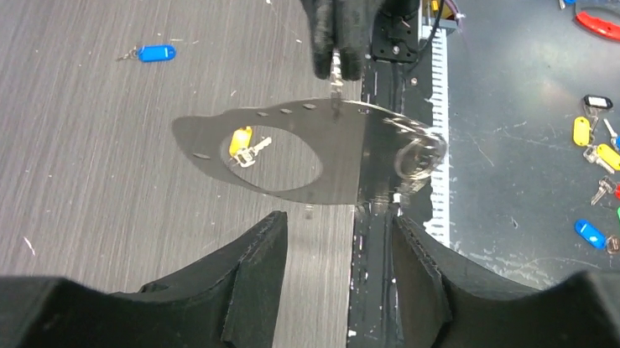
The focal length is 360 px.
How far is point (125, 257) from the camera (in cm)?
42.3
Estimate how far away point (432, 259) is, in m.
0.093
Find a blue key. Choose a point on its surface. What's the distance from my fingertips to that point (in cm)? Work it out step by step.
Where the fingertips would meet: at (337, 218), depth ~ 14.9 cm
Blue key: at (591, 235), depth ~ 50.1 cm
Ahead = object depth - fingertip depth = 50.1 - 14.9 = 35.2 cm
Right of the fingertips ~ 34.8 cm
Down from the fingertips ~ 6.6 cm
Straight-line distance = sqrt(ahead**2 + right**2 + down**2) = sqrt(35.2**2 + 34.8**2 + 6.6**2) = 49.9 cm
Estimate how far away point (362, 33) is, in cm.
9.5
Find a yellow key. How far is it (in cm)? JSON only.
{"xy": [609, 155], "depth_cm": 54.0}
